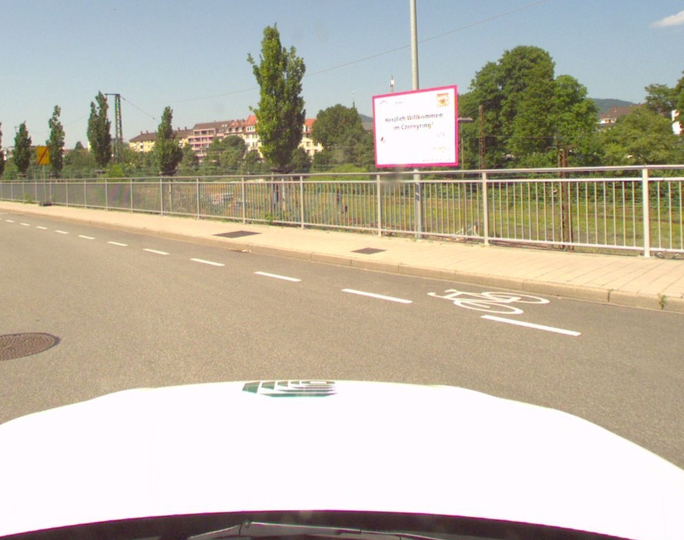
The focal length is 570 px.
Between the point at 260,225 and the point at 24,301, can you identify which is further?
the point at 260,225

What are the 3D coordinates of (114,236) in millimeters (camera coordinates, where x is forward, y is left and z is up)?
(14137, 5898, 817)

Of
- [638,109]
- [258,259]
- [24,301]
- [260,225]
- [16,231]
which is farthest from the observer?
[638,109]

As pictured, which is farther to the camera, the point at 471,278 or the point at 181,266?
the point at 181,266

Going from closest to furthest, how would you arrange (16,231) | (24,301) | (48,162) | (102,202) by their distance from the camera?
(24,301), (16,231), (102,202), (48,162)

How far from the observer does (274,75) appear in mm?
15208

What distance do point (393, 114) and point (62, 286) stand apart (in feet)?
23.4

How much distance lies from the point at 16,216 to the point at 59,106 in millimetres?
10558

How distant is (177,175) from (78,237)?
7575 mm

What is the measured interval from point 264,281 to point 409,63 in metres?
5.62

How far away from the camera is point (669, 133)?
76657mm

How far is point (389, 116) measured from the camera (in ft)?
38.1

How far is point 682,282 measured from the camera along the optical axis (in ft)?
23.3

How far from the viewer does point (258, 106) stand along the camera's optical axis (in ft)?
50.1

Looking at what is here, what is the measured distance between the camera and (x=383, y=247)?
10598mm

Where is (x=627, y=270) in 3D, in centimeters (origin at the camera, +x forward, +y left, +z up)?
(784, -359, 6)

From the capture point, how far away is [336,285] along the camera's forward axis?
25.8 feet

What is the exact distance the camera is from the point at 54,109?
2991 cm

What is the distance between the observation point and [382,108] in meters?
11.7

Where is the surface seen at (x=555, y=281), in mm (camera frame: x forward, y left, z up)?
(7388, -2542, -93)

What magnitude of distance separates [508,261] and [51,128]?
30.0 m

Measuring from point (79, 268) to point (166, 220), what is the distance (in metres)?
7.88
